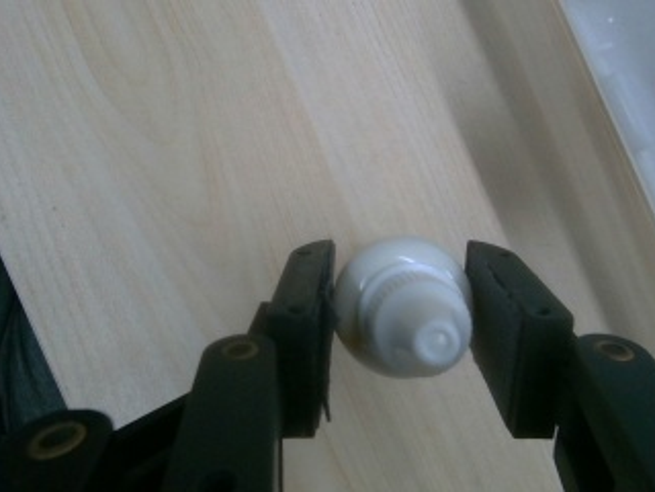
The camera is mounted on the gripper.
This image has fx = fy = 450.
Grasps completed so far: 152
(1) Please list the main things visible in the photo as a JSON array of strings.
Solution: ["white bottle with a cap", "black gripper fingers", "light wood-grain surface", "dark fabric-like item at the left edge", "pale translucent or white item at the upper right edge"]
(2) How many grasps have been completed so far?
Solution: A total of 152 grasps have been completed so far.
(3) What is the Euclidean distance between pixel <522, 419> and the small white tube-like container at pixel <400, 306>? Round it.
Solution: 1 inch.
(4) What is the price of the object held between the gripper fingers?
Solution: The price cannot be determined from the photo.
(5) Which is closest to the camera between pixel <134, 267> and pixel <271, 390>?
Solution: Pixel <271, 390>.
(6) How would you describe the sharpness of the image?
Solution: The image is somewhat soft and lacks fine detail.
